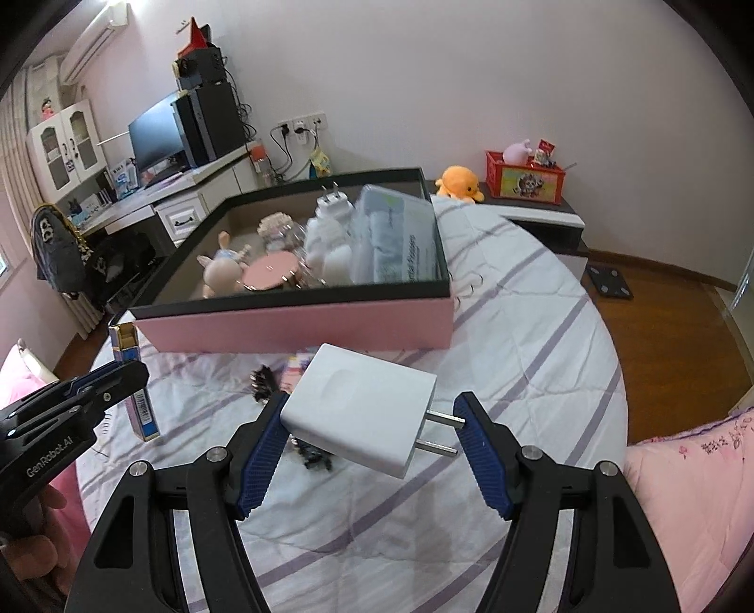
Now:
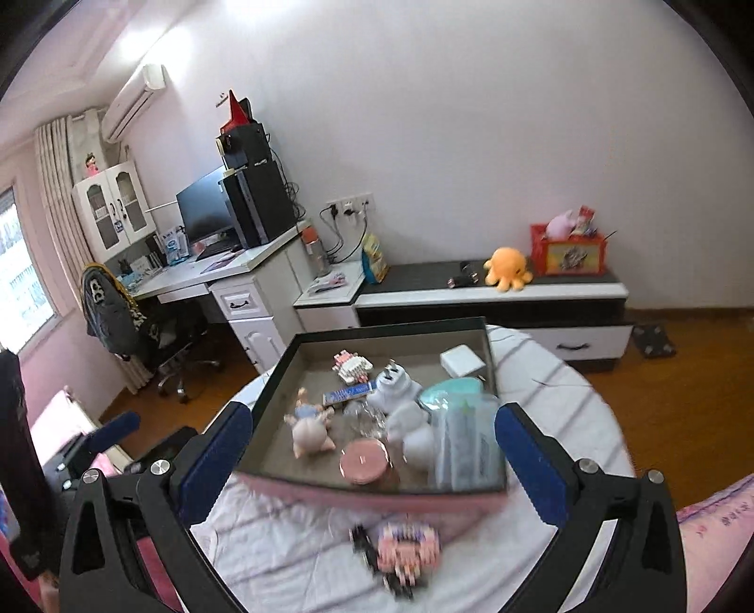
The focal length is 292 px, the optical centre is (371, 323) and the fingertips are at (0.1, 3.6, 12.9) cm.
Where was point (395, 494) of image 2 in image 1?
[301, 300]
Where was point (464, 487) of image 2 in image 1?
[388, 281]
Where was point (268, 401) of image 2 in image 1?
[187, 254]
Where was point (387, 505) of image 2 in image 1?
[294, 324]
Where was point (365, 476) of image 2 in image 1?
[269, 282]
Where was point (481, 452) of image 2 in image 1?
[412, 255]
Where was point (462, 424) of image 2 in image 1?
[387, 221]
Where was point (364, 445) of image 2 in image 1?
[275, 257]
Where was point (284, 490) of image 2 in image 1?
[185, 330]
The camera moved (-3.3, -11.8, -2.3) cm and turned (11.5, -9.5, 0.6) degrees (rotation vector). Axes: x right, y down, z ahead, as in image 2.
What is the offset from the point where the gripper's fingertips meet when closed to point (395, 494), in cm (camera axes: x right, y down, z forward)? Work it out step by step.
Same point in image 1: (301, 300)
Lens distortion: too large to triangulate
Depth by eye ≈ 20.5 cm
Right of the camera ≈ 1.9 cm
Down from the camera ≈ 13.8 cm
From the fingertips = (right, down, depth) - fingertips = (1.9, 13.8, 20.5) - (0.1, 3.6, 12.9) = (1.8, 10.2, 7.6) cm
Would closing now pinch that exact spot? no
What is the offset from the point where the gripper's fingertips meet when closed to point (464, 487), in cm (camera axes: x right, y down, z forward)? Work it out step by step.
Same point in image 1: (388, 281)
Lens distortion: too large to triangulate
Depth by eye ≈ 19.1 cm
Right of the camera ≈ 7.2 cm
Down from the camera ≈ 12.7 cm
From the fingertips = (right, down, depth) - fingertips = (7.2, 12.7, 19.1) - (0.1, 3.6, 12.9) = (7.1, 9.1, 6.2) cm
Would closing now pinch that exact spot? no
